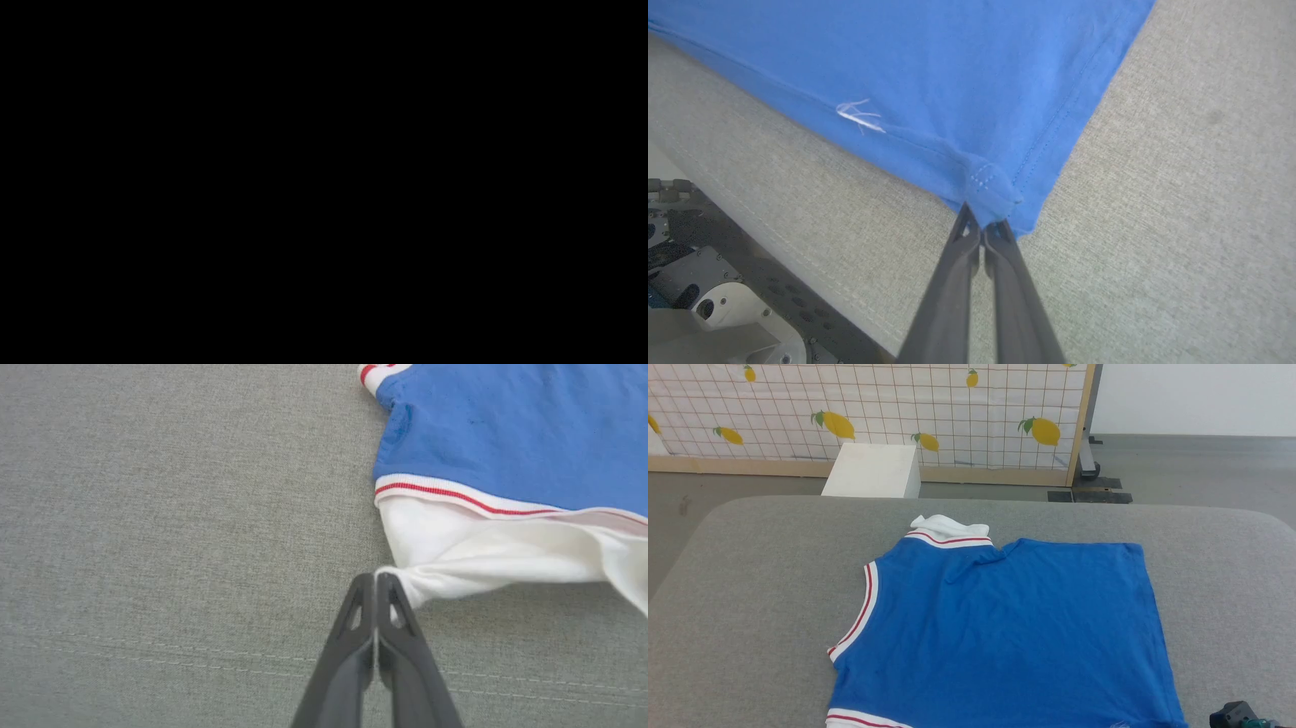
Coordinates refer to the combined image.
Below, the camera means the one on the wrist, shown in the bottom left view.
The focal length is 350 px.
Kindly provide the distance between the surface at x=22, y=476 and the white sleeve located at x=478, y=551. Give it in millimeters. Reply in plain English.
Around 246 mm, point to point.
How far away does the surface at x=364, y=365 sit from the point where this was shot (millimeters)? Reply in plain English.
I'd say 249 mm.
Determine the distance from the surface at x=364, y=365 to the surface at x=486, y=618. Give it in millimeters. Reply in plain English.
190 mm or so.
How much distance separates the camera from the white sleeve located at x=478, y=551 (millimeters)? Reply in plain English.
About 152 mm.
What depth would a depth sensor at the camera report for the surface at x=22, y=476 (millimeters)? Reply in plain English.
Its depth is about 208 mm.
